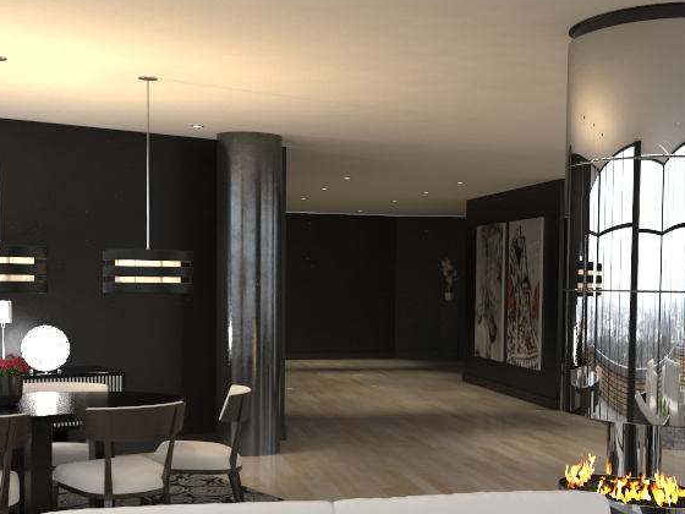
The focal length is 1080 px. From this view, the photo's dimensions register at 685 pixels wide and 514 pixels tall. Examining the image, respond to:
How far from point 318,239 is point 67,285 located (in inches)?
452

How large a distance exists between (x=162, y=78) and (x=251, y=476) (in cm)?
311

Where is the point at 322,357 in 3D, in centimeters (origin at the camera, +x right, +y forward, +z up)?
(-37, 2031, -190)

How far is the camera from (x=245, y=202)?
923 cm

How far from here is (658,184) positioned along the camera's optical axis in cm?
466

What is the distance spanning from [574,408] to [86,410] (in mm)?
2641

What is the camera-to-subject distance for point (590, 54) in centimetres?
497

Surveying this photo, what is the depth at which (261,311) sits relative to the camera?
924 centimetres

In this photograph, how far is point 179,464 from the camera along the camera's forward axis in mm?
6688

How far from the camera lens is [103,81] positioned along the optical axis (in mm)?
7055

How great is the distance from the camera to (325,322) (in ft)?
66.8

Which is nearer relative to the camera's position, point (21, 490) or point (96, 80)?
point (21, 490)

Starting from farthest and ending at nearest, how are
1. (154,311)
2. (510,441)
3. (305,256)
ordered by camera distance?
(305,256), (510,441), (154,311)

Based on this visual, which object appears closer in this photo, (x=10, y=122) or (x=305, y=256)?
(x=10, y=122)

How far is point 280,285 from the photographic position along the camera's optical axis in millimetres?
9466

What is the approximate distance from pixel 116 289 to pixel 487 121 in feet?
10.6

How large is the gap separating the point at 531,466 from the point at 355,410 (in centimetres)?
401

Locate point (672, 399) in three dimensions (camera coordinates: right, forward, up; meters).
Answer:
(1.45, 4.62, -0.62)

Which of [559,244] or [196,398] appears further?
[559,244]

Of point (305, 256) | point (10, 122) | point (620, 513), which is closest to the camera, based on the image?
point (620, 513)

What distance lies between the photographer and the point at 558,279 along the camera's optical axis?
41.2ft

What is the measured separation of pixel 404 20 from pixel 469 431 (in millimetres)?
6355

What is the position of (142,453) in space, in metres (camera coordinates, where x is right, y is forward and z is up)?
(-1.71, 9.34, -1.69)
